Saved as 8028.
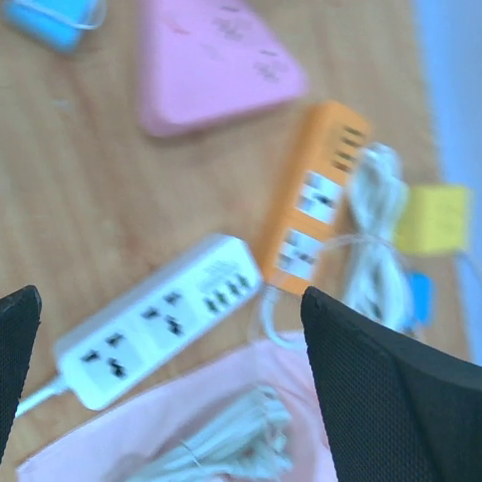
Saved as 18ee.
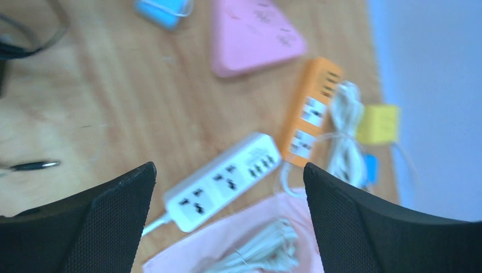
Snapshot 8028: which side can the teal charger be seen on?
Left
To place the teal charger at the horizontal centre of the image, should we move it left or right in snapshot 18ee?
Right
